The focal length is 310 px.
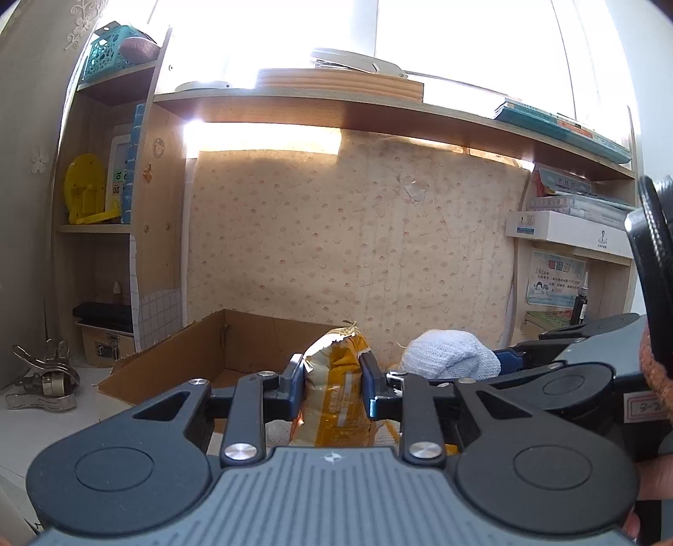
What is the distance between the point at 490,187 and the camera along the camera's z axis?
0.460 m

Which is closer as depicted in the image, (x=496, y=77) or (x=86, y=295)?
(x=496, y=77)

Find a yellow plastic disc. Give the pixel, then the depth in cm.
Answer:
[86,193], 40.0 cm

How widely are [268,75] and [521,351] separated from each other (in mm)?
412

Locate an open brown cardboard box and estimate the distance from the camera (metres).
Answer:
(176,357), 0.373 metres

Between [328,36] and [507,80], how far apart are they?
0.341m

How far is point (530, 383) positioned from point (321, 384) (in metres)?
0.088

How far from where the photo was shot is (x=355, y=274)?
1.635ft

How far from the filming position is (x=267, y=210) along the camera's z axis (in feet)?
1.606

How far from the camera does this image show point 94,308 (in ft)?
1.430

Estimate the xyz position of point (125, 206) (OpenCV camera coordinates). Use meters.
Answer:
(-0.303, -0.113, 0.376)

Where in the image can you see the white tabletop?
(55,424)

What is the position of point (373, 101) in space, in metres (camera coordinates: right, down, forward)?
(0.049, -0.221, 0.329)

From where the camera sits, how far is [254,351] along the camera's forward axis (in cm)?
52.6

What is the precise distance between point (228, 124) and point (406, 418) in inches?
20.87

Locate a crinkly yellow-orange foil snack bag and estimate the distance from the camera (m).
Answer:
[336,403], 0.116 m

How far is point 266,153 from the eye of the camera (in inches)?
18.56

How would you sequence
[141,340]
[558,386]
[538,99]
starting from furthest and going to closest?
1. [538,99]
2. [141,340]
3. [558,386]

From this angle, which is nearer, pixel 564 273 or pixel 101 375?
pixel 101 375

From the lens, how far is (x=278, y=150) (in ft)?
1.543

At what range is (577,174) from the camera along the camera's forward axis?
16.41 inches
